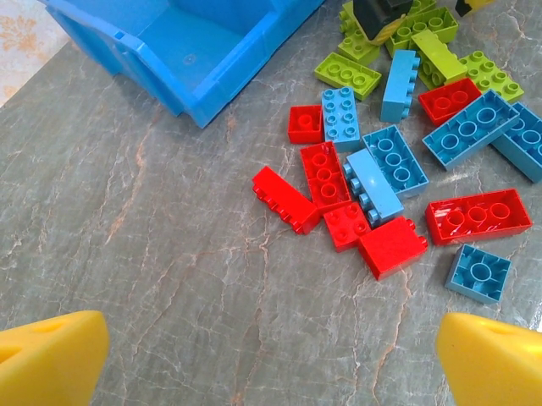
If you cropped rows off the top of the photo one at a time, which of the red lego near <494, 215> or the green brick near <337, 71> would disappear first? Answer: the green brick
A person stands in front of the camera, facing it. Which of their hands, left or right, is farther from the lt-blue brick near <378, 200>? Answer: right
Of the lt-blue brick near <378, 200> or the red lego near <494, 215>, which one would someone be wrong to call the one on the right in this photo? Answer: the lt-blue brick
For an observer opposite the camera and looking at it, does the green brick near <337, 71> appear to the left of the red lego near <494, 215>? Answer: no
